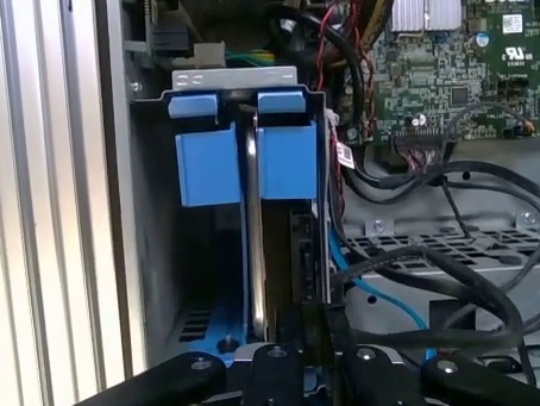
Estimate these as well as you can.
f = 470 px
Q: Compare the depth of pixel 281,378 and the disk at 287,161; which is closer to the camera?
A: Closer: pixel 281,378
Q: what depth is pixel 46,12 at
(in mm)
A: Around 308 mm.
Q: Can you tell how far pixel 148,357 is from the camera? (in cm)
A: I'd say 16.9 cm.
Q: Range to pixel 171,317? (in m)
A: 0.228 m, roughly.
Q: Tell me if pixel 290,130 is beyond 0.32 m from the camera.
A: No
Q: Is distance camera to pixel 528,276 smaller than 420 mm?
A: Yes
